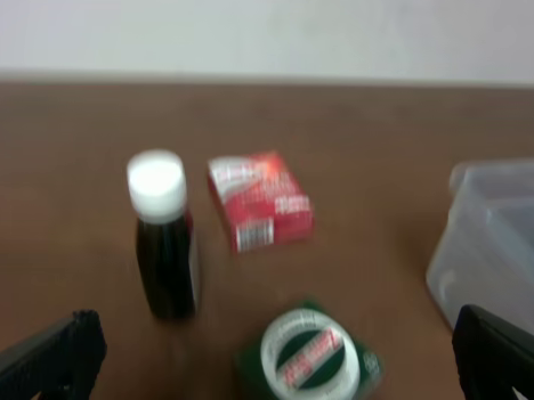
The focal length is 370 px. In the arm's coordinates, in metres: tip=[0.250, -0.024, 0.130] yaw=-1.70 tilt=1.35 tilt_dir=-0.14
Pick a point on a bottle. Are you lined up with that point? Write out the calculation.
Bottle: pixel (156, 179)
Where the gripper would land if lowered straight down: below the picture
Gap right in the picture ≈ -0.058 m
Gap up in the picture ≈ 0.108 m
Picture right, in the arm's axes = (cos(yaw), sin(yaw)) = (cos(-1.70), sin(-1.70)) = (-0.129, -0.992)
Picture up, in the arm's axes = (-sin(yaw), cos(yaw)) = (0.992, -0.129)
Move = gap right × picture right + gap up × picture up = -0.058 × (-0.129, -0.992) + 0.108 × (0.992, -0.129) = (0.115, 0.044) m
Goal = tip + move = (0.250, -0.024) + (0.115, 0.044) = (0.365, 0.020) m
Distance to move = √(0.115² + 0.044²) = 0.123 m
Lined up (within 0.02 m)? 0.123 ≥ 0.02, so no
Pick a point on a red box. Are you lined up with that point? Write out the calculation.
Red box: pixel (263, 198)
Where the gripper would land if lowered straight down: below the picture
Gap right in the picture ≈ 0.003 m
Gap up in the picture ≈ 0.187 m
Picture right, in the arm's axes = (cos(yaw), sin(yaw)) = (cos(-1.70), sin(-1.70)) = (-0.129, -0.992)
Picture up, in the arm's axes = (-sin(yaw), cos(yaw)) = (0.992, -0.129)
Move = gap right × picture right + gap up × picture up = 0.003 × (-0.129, -0.992) + 0.187 × (0.992, -0.129) = (0.185, -0.027) m
Goal = tip + move = (0.250, -0.024) + (0.185, -0.027) = (0.435, -0.051) m
Distance to move = √(0.185² + (-0.027)²) = 0.187 m
Lined up (within 0.02 m)? 0.187 ≥ 0.02, so no
